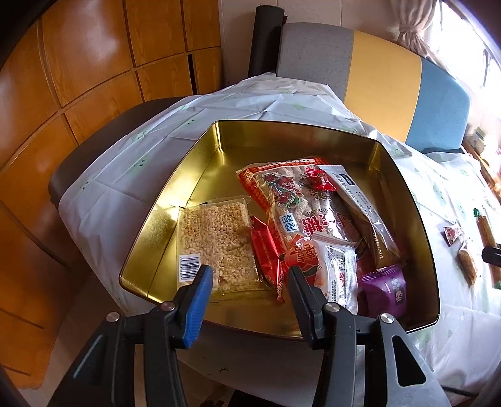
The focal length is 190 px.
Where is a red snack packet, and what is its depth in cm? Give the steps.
Pixel: (265, 249)
Edges: (252, 216), (281, 294)
Apparent span = sqrt((281 - 252)^2 + (294 - 216)^2) = 83 px
True span: about 7.4 cm
Depth = focal length * true span / apparent span = 190 * 7.4 / 83 = 16.9 cm
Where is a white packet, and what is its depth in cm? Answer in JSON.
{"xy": [336, 271], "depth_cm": 14.8}
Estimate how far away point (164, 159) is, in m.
0.312
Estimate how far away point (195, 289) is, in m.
0.089
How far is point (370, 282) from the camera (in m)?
0.134
